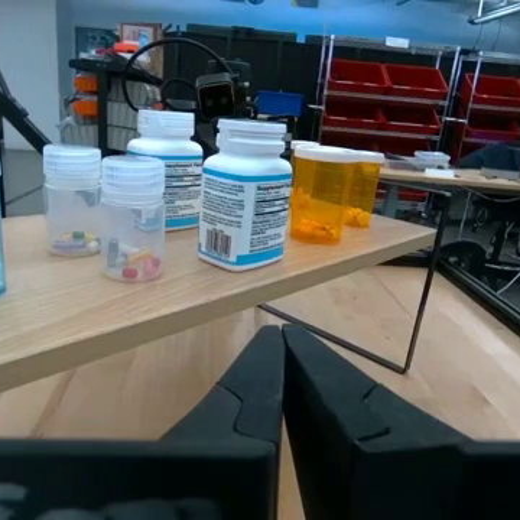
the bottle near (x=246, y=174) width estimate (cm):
4.9
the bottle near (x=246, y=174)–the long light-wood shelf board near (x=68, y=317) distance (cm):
11.6
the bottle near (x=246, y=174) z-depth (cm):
24.8
